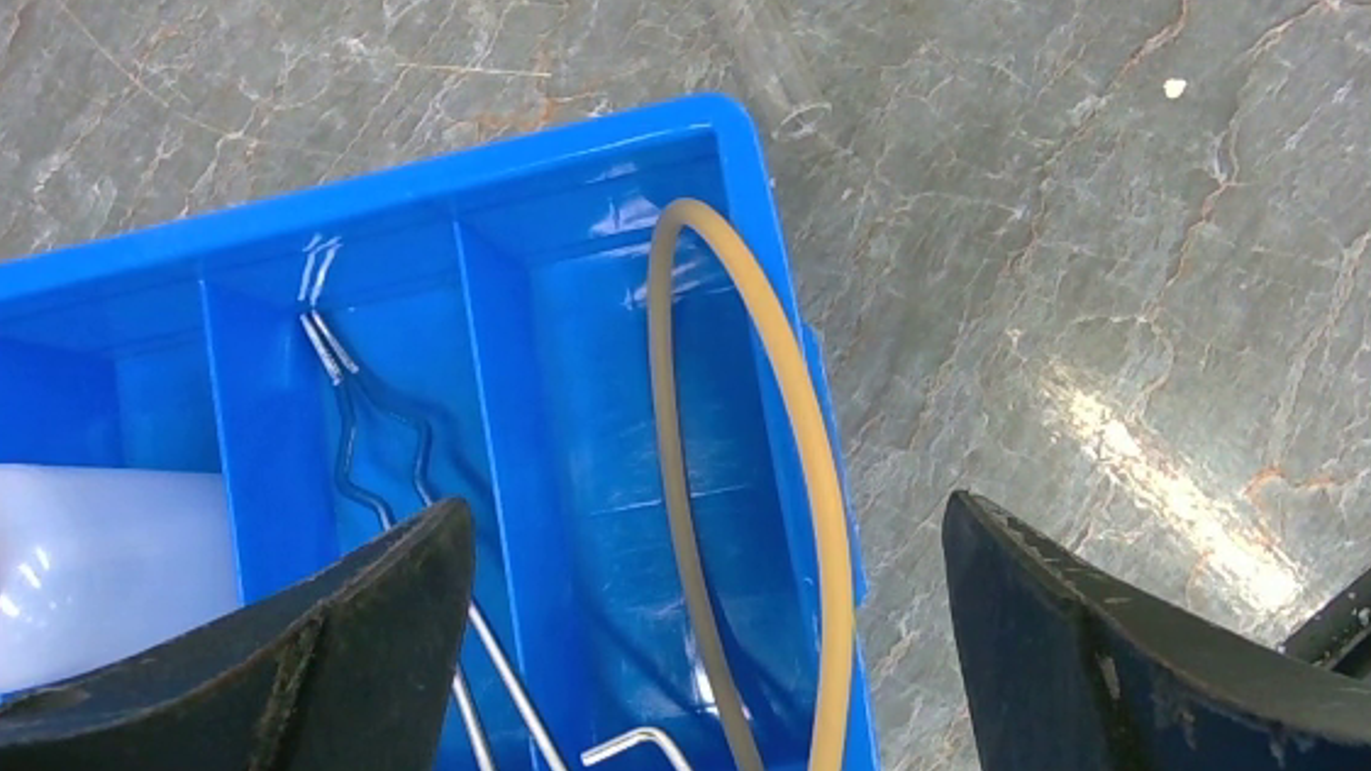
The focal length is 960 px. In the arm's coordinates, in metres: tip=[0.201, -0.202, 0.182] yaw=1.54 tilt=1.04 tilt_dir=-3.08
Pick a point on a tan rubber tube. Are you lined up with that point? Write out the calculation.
Tan rubber tube: pixel (686, 213)
Going straight down, the gripper lands at: (795, 534)
Offset right in the picture: about -0.022 m
Offset up in the picture: about 0.083 m
Picture right, in the arm's axes = (cos(yaw), sin(yaw)) = (cos(1.54), sin(1.54)) = (0.031, 1.000)
Picture up, in the arm's axes = (-sin(yaw), cos(yaw)) = (-1.000, 0.031)
Move = offset right * picture right + offset up * picture up = -0.022 * (0.031, 1.000) + 0.083 * (-1.000, 0.031) = (-0.084, -0.019) m
Goal = tip + move = (0.201, -0.202) + (-0.084, -0.019) = (0.117, -0.221) m
Length of the move = sqrt((-0.084)^2 + (-0.019)^2) = 0.086 m
Lined up (within 0.02 m)? 0.086 >= 0.02, so no
